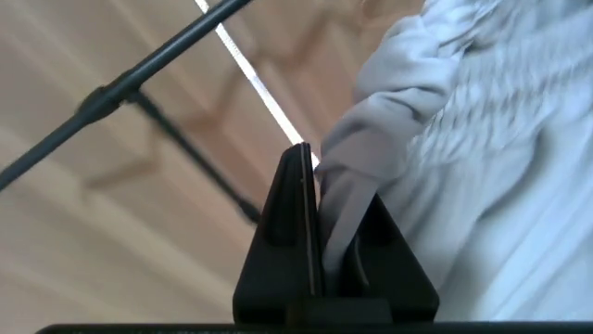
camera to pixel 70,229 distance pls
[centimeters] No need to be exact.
About 66 centimeters.
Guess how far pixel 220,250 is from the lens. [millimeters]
About 839 millimeters.
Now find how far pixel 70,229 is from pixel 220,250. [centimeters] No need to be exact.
About 35 centimeters.
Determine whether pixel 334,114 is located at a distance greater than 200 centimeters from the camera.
No.
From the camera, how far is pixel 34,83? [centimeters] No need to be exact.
About 52 centimeters.
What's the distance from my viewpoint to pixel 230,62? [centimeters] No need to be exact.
About 60 centimeters.
